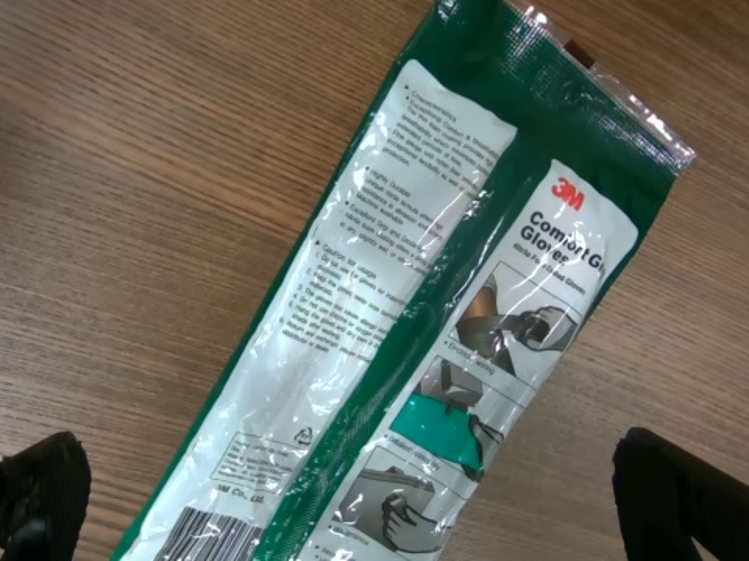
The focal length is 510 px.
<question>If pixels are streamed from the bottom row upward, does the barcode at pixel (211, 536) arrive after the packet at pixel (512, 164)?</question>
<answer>no</answer>
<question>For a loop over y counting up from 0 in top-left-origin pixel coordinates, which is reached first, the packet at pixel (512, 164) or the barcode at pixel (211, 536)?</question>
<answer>the packet</answer>
